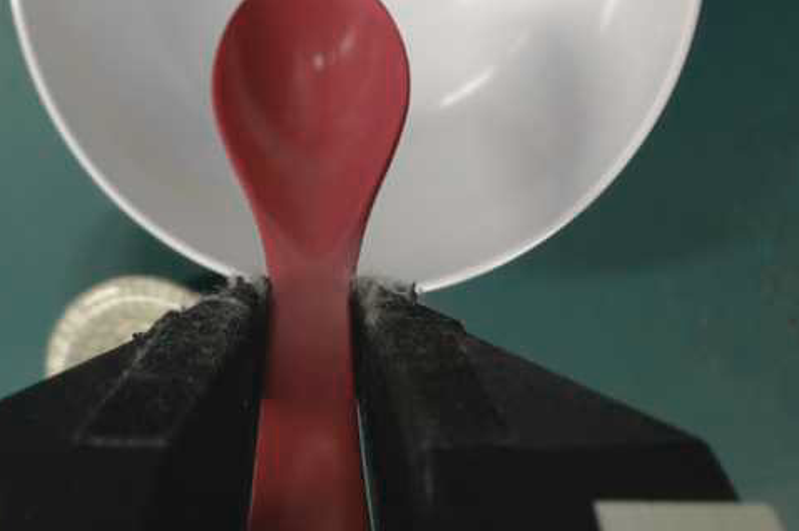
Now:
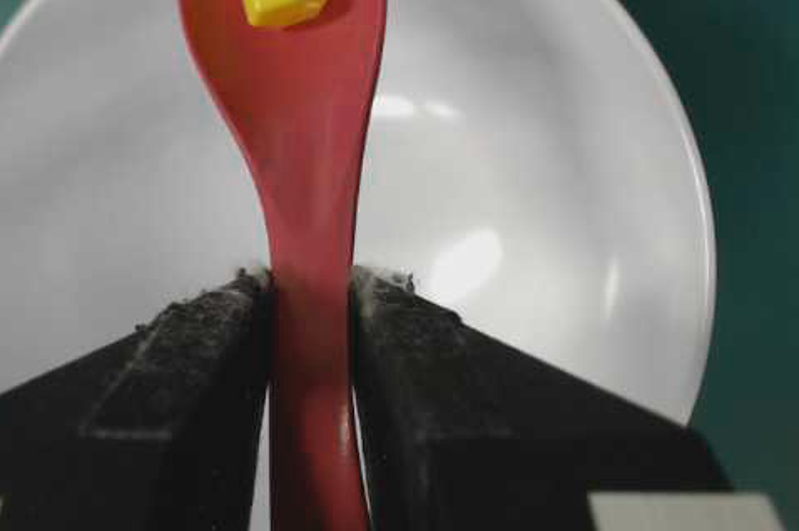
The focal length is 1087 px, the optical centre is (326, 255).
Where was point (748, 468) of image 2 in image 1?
[729, 108]
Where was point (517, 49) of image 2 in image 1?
out of view
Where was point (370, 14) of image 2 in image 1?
moved
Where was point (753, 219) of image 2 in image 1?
out of view
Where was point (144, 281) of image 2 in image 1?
out of view
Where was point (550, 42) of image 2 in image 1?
out of view
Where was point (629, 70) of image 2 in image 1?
out of view
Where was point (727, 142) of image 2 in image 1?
out of view
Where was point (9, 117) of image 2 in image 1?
out of view
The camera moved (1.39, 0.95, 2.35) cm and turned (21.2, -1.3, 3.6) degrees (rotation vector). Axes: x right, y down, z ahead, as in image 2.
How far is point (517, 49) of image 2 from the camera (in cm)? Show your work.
Match in image 1: out of view, so can't triangulate
Estimated depth: about 22.2 cm
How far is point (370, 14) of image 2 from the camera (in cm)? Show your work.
Match in image 1: it moved, so can't triangulate
Estimated depth: about 16.6 cm
